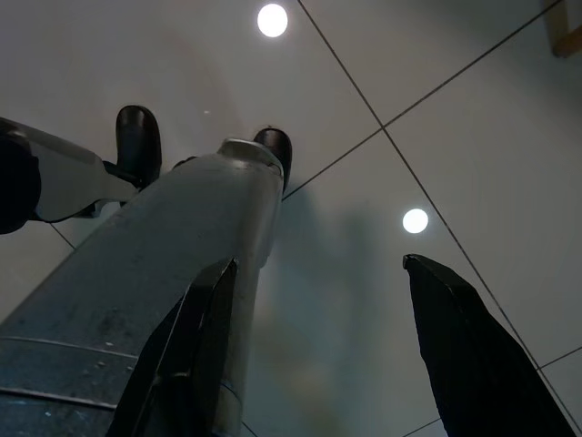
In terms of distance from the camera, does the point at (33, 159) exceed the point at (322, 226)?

no

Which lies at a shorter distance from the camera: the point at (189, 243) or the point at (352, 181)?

point at (189, 243)

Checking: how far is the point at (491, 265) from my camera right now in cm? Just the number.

59.6

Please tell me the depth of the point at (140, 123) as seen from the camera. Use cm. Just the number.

55.7

